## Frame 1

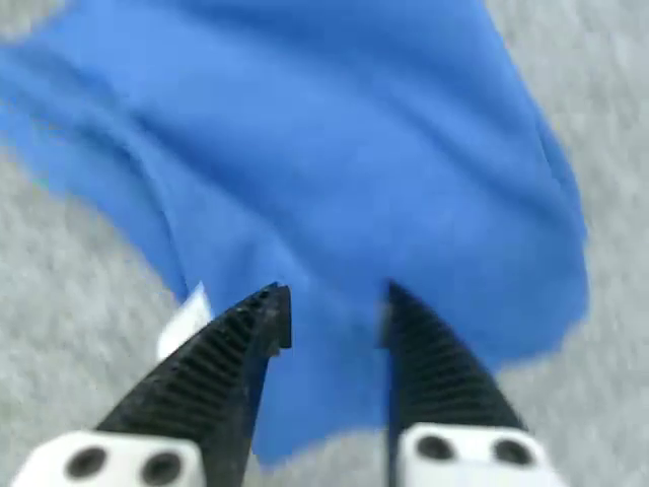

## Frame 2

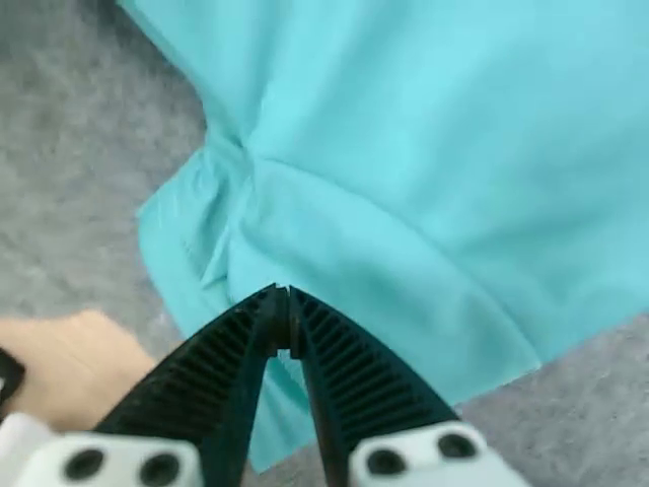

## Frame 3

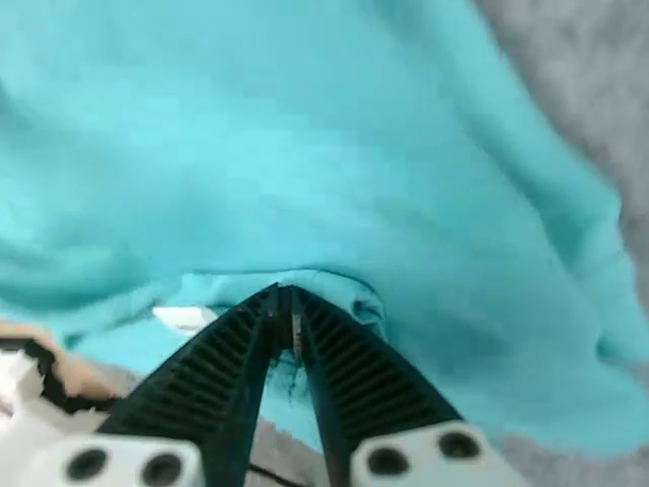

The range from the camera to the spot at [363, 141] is 10.6 cm.
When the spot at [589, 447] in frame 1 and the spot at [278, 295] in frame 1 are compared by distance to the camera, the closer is the spot at [278, 295] in frame 1.
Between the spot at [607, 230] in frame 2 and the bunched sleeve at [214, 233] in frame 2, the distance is 14.4 cm.
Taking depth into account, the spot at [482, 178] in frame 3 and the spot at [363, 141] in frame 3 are 2.8 cm apart.
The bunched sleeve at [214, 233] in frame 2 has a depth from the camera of 15.5 cm.
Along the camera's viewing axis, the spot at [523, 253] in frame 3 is 11.0 cm out.
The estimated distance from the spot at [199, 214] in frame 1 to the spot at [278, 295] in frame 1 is 6.2 cm.
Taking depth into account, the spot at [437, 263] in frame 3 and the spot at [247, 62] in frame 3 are 6.7 cm apart.
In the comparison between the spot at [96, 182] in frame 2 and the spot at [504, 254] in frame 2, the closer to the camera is the spot at [96, 182] in frame 2.
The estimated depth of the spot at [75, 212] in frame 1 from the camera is 16.6 cm.
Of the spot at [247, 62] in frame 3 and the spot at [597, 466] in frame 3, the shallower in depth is the spot at [247, 62] in frame 3.
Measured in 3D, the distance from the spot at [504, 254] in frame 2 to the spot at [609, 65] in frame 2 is 7.2 cm.
